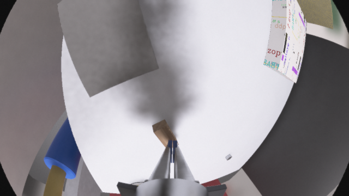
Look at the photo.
- What's the depth of the nut seen at x=228, y=157 in this frame in mm? Reply in plain English.
- It's roughly 290 mm from the lens.
- Say which is more distant from the camera: the spot at x=278, y=149 or the box seen at x=282, y=40. Reply in plain English.
- The spot at x=278, y=149.
- Guess how far the spot at x=200, y=141 is from the lens. Answer in mm. Reply in plain English.
- 215 mm, roughly.
- how far the box seen at x=282, y=40 from the nut seen at x=228, y=157
Answer in mm. Reply in plain English.
- Roughly 327 mm.
- The block seen at x=163, y=132: more than 70 mm from the lens or not?
- Yes
